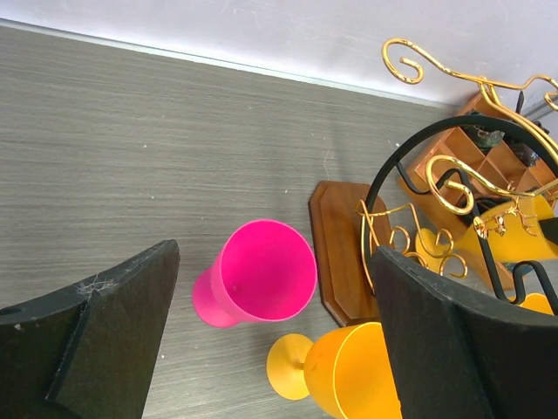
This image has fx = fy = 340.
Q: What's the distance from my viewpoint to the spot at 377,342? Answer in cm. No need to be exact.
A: Approx. 31 centimetres
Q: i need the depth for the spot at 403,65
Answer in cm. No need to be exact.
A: Approx. 63 centimetres
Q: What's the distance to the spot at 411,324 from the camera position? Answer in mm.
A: Approx. 106 millimetres
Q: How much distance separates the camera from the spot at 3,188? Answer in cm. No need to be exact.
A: Approx. 37 centimetres
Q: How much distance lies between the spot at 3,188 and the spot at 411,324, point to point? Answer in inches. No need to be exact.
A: Approx. 17 inches
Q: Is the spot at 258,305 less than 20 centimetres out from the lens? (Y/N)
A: N
